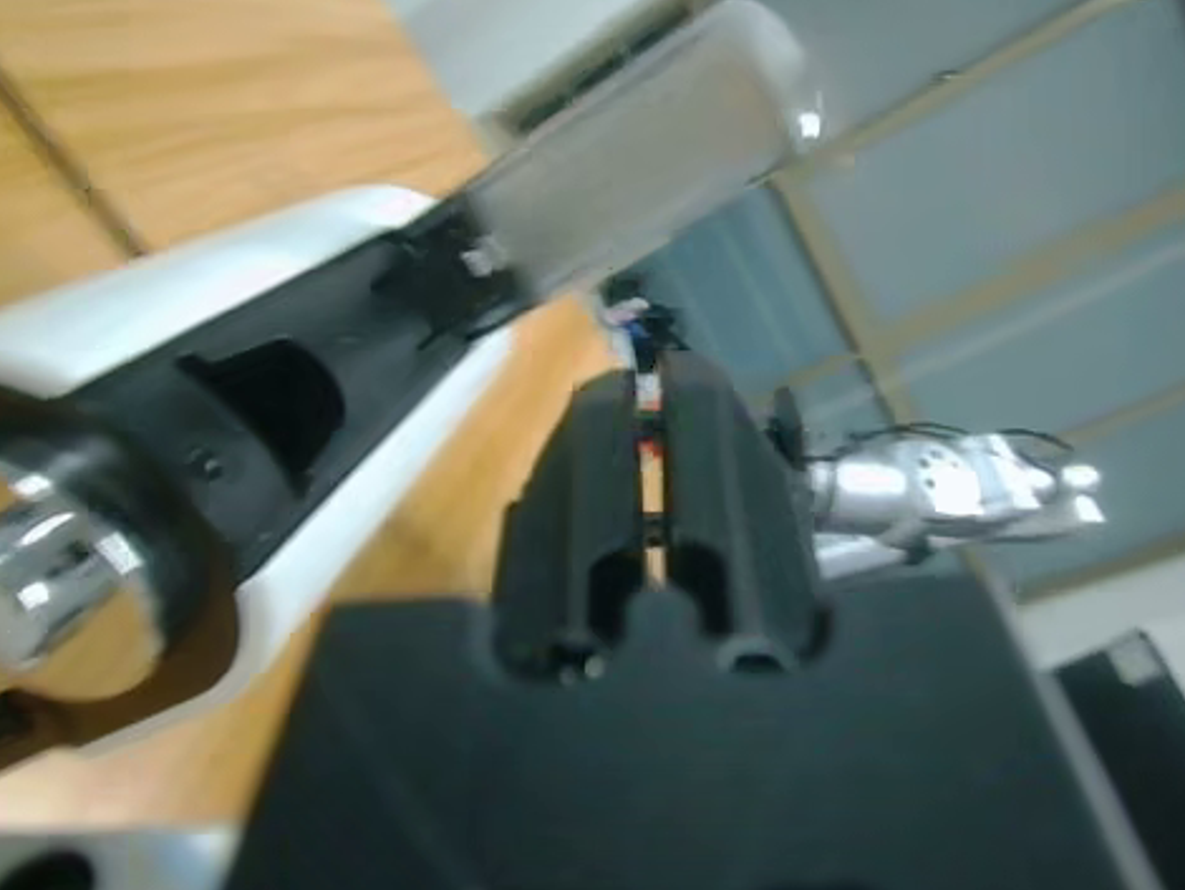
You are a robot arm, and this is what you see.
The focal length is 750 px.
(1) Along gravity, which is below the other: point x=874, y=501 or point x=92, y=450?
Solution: point x=92, y=450
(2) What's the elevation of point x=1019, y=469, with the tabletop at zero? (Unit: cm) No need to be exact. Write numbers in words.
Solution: thirty-eight centimetres
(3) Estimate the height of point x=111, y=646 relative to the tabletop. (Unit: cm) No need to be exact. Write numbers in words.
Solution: seventeen centimetres
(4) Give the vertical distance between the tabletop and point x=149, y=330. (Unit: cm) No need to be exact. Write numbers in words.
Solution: twenty centimetres
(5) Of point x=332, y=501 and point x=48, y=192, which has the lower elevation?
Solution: point x=48, y=192
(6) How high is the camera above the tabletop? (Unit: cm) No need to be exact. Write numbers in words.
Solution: thirty-four centimetres
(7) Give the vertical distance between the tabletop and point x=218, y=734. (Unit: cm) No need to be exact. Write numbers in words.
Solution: zero centimetres
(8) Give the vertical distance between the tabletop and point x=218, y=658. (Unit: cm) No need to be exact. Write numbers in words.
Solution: eighteen centimetres
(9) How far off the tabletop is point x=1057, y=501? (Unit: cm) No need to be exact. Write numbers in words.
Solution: forty centimetres
